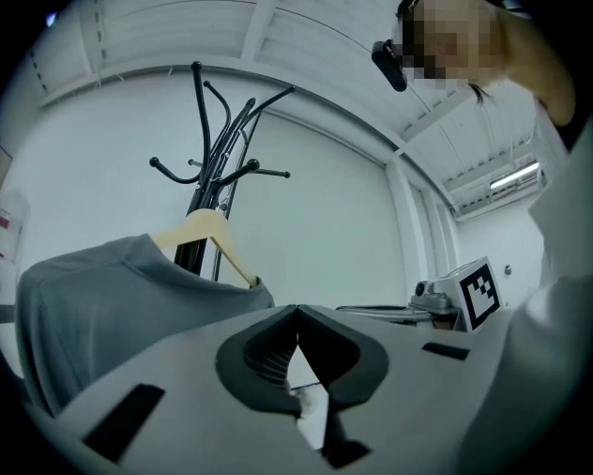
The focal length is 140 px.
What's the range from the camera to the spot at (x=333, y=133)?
132.6 cm

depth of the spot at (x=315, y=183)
111.6 cm

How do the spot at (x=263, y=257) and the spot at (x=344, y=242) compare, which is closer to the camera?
The spot at (x=263, y=257)

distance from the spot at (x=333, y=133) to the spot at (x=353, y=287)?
156.0 cm

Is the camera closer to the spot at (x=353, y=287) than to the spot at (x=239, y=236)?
No

